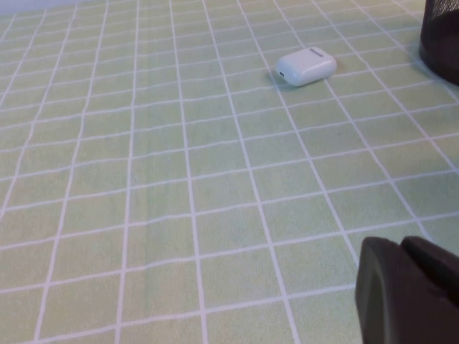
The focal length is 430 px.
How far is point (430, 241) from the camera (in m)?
0.272
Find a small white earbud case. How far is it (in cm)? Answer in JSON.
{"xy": [306, 66], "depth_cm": 42.1}
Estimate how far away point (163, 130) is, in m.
0.401
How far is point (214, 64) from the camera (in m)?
0.489
